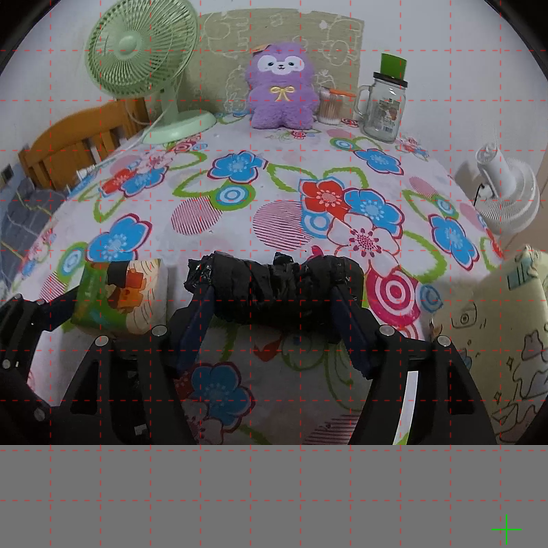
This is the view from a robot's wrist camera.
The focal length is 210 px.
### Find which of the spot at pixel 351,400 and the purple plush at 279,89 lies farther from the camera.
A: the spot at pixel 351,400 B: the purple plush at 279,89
B: the purple plush at 279,89

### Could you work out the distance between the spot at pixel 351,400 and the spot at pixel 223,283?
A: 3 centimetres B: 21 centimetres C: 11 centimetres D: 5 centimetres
C: 11 centimetres

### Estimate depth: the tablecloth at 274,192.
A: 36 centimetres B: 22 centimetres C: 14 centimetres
B: 22 centimetres

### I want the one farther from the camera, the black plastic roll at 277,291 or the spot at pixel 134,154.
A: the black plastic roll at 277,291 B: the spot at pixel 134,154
B: the spot at pixel 134,154

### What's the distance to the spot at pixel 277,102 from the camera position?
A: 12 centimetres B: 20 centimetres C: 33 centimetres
C: 33 centimetres

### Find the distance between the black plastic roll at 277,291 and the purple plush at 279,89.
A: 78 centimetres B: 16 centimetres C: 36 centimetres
C: 36 centimetres

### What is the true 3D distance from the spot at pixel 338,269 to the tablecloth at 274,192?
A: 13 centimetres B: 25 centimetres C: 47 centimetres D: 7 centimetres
A: 13 centimetres

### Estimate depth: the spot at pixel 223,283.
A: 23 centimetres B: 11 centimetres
B: 11 centimetres

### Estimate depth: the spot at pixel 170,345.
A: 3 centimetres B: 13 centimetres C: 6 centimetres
C: 6 centimetres

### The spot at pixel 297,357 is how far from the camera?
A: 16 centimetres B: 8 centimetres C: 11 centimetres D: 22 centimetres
C: 11 centimetres

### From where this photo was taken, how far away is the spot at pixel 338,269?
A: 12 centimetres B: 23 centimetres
A: 12 centimetres

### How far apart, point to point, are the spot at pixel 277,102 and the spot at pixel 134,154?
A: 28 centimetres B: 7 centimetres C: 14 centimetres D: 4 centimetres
A: 28 centimetres

